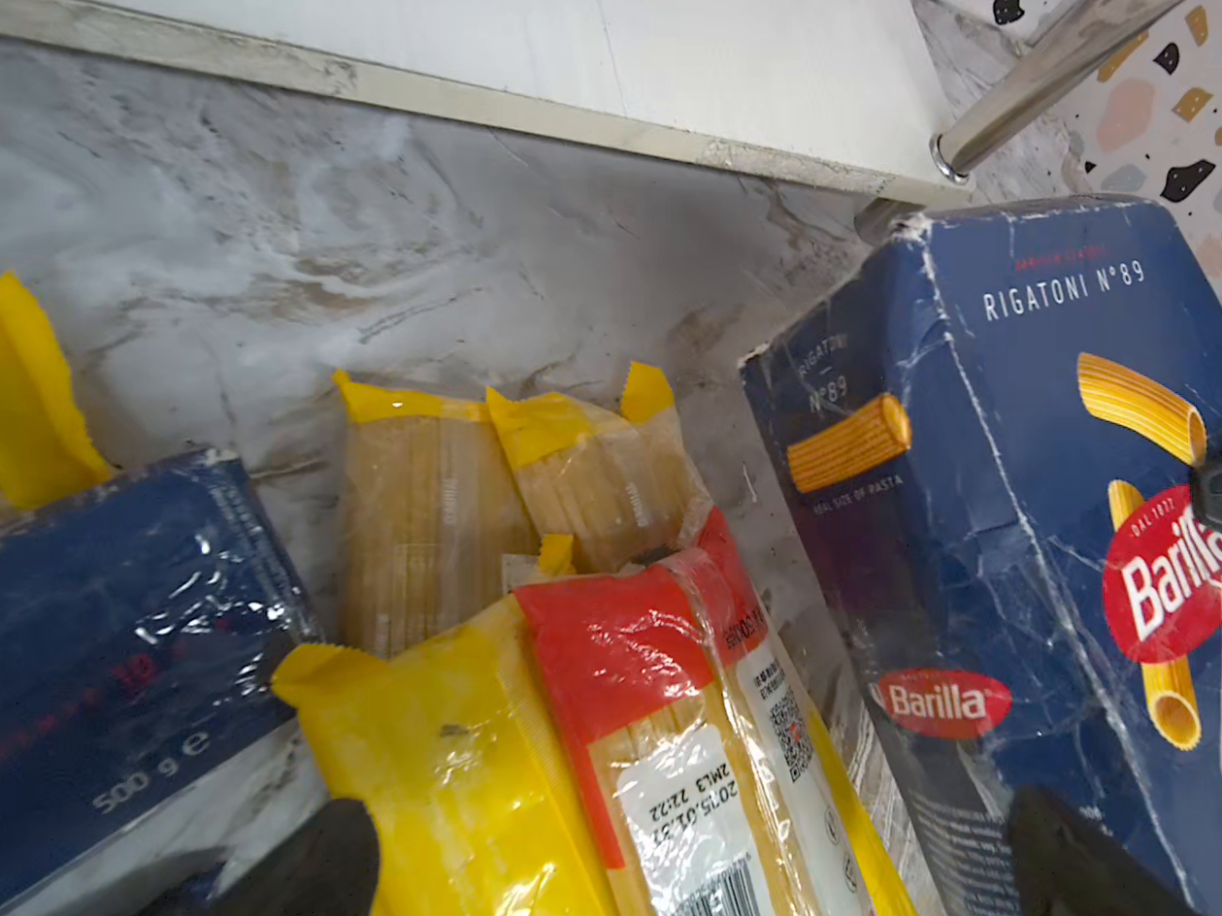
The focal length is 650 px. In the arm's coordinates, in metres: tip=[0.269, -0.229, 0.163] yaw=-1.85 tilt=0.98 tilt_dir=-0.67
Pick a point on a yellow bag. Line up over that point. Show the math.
Yellow bag: pixel (460, 810)
Spot straight below the gripper: (497, 810)
Offset right in the picture ≈ -0.009 m
Offset up in the picture ≈ 0.000 m
Picture right, in the arm's axes = (cos(yaw), sin(yaw)) = (cos(-1.85), sin(-1.85)) = (-0.276, -0.961)
Picture up, in the arm's axes = (-sin(yaw), cos(yaw)) = (0.961, -0.276)
Move = offset right × picture right + offset up × picture up = -0.009 × (-0.276, -0.961) + 0.000 × (0.961, -0.276) = (0.002, 0.009) m
Goal = tip + move = (0.269, -0.229) + (0.002, 0.009) = (0.271, -0.220) m
Distance to move = √(0.002² + 0.009²) = 0.009 m
Already lined up (within 0.02 m)? 0.009 < 0.02, so yes
